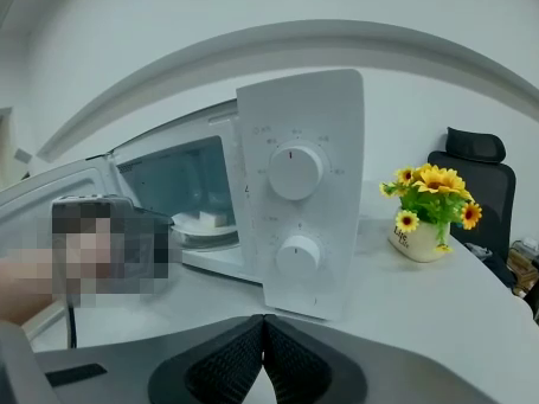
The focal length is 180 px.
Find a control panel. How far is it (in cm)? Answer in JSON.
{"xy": [299, 196], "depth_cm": 12.3}
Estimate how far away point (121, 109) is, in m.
0.887
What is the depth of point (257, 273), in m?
0.250
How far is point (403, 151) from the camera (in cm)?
73.1
